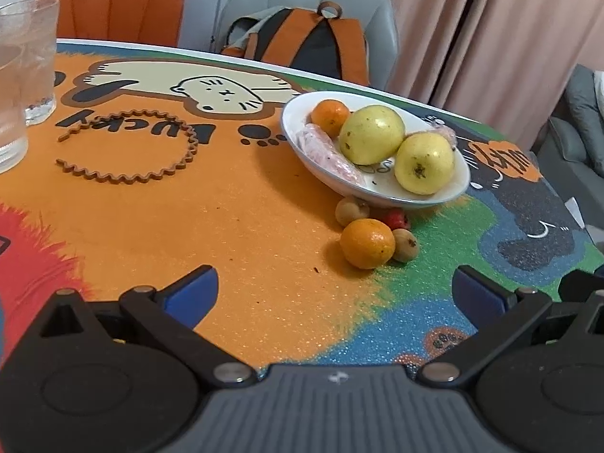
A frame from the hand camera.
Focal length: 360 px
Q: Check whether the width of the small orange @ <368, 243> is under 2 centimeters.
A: No.
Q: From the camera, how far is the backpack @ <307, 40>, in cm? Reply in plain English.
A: 78.6 centimeters from the camera.
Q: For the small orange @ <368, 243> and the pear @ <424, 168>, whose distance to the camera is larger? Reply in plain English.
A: The pear is more distant.
